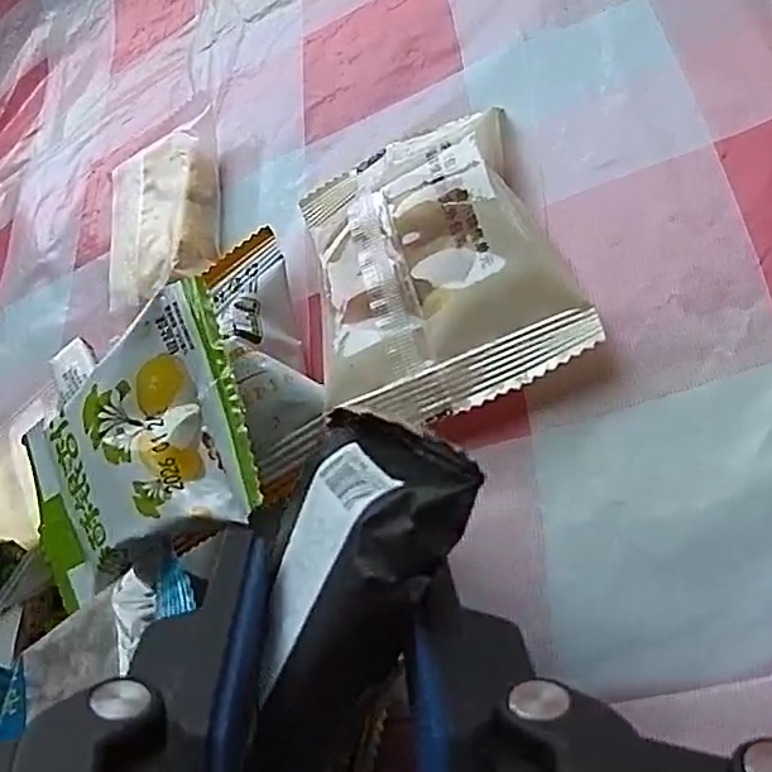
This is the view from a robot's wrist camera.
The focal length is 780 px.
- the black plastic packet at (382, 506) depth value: 93 mm.
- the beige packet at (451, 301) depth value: 169 mm.
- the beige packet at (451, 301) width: 54 mm.
